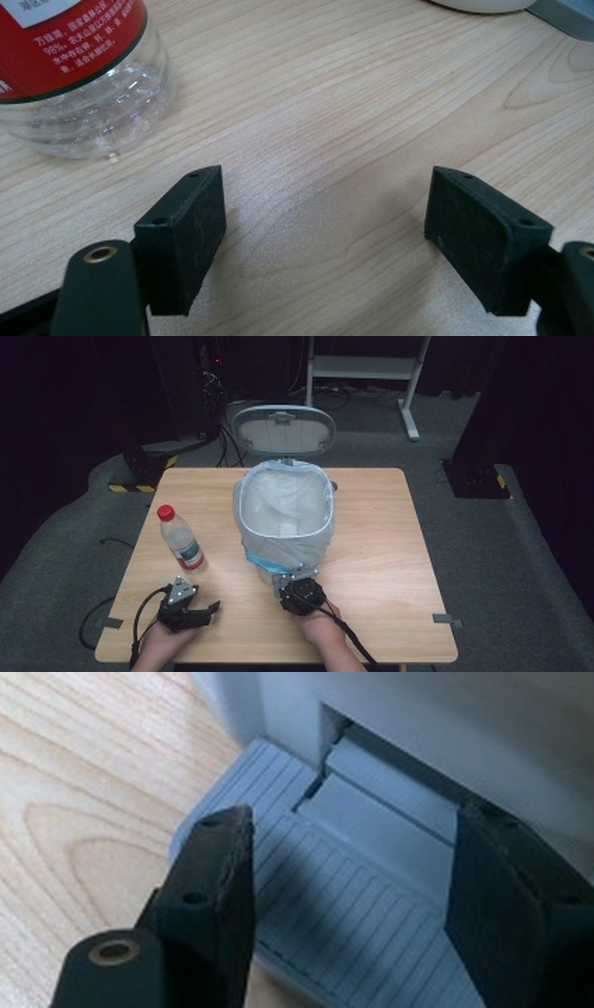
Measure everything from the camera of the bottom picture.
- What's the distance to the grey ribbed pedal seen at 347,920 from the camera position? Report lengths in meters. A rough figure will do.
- About 0.11 meters.
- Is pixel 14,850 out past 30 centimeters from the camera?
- No.
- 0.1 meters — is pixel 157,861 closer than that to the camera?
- No.
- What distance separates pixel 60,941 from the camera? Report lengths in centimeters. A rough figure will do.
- About 12 centimeters.
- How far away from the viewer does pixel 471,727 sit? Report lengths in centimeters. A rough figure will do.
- About 8 centimeters.
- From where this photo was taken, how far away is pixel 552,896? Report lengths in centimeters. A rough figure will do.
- About 7 centimeters.
